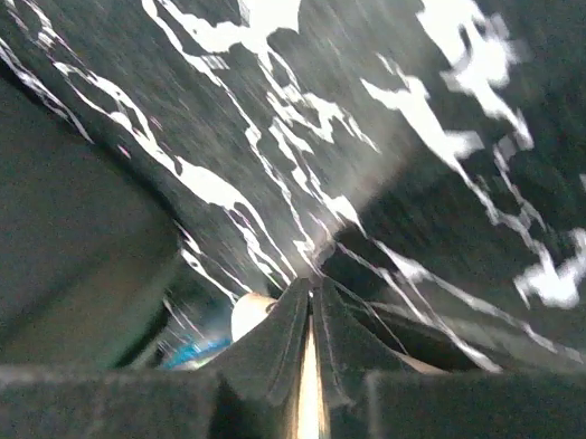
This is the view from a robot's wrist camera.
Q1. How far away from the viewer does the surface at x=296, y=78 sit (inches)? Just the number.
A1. 3.9

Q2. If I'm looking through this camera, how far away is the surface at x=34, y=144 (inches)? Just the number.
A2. 7.2

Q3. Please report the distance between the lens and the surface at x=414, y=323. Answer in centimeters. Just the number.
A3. 13.2

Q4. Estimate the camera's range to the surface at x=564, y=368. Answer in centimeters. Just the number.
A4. 10.5

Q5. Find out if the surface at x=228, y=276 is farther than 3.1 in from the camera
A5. Yes

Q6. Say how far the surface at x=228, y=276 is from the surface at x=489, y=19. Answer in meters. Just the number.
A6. 0.148

